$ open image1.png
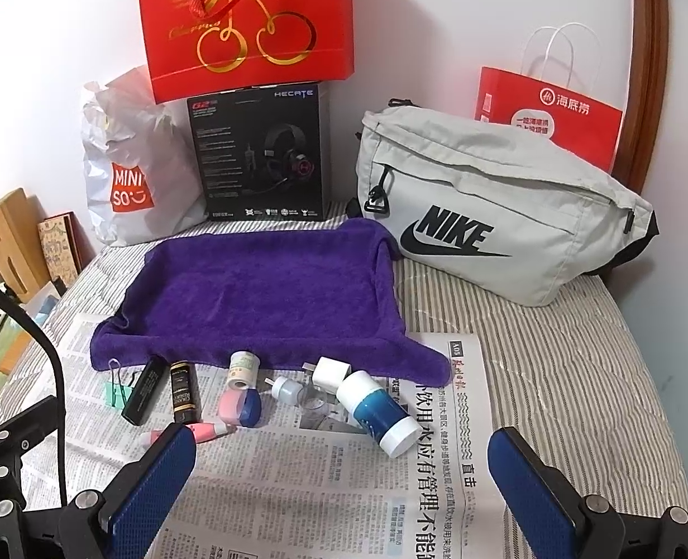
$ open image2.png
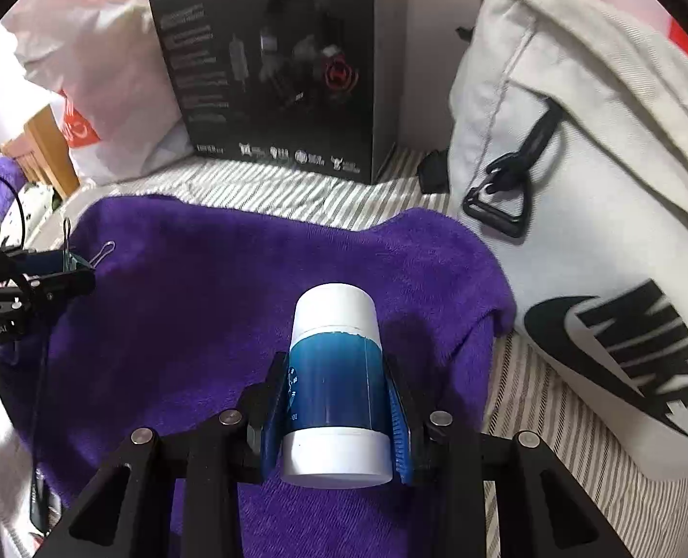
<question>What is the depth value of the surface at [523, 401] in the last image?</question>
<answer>0.138m</answer>
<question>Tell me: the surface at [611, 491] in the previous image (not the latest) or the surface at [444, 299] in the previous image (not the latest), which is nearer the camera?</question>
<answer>the surface at [611, 491] in the previous image (not the latest)</answer>
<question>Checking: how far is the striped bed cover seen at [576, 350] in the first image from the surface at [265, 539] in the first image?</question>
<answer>0.388m</answer>
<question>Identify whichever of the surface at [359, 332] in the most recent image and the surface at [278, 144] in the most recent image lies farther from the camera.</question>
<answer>the surface at [278, 144] in the most recent image</answer>
